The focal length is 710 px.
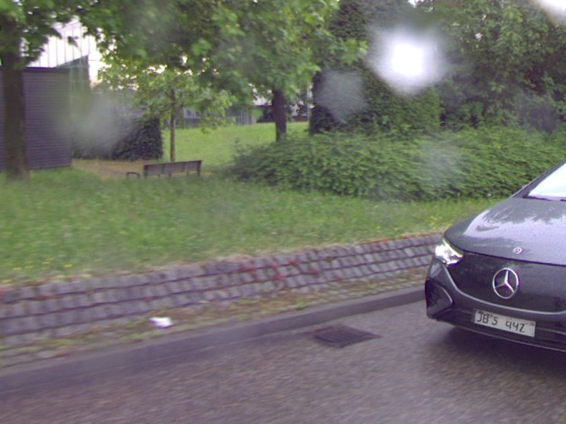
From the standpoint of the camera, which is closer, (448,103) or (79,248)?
(79,248)

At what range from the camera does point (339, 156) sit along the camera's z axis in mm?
10184

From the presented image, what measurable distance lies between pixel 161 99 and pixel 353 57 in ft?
58.0

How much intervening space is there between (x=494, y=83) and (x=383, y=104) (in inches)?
119

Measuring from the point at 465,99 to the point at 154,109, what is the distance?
754 inches

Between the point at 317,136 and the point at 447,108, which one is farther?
the point at 447,108

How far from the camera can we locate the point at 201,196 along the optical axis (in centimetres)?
901

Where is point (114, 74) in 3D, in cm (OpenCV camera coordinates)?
(-725, -567, 3005)

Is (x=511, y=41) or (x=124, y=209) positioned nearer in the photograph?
(x=124, y=209)

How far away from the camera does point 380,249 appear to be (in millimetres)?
7518

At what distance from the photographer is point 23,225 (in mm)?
6416

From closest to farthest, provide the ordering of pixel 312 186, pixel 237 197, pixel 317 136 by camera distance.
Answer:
pixel 237 197
pixel 312 186
pixel 317 136

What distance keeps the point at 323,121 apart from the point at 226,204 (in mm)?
3684

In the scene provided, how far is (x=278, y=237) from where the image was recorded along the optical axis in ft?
23.4

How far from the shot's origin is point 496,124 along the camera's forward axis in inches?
486

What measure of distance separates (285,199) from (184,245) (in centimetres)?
268

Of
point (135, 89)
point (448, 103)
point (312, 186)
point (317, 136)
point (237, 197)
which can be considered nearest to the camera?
point (237, 197)

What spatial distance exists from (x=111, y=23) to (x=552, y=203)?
566 centimetres

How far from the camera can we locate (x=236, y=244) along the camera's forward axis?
21.9 feet

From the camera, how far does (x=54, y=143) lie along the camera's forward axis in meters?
23.8

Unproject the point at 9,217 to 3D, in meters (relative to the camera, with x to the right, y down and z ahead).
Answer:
(-2.65, 0.04, 6.90)

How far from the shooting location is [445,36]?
14652 mm

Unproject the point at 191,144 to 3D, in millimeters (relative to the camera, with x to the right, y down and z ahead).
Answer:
(-5678, -4078, 43894)
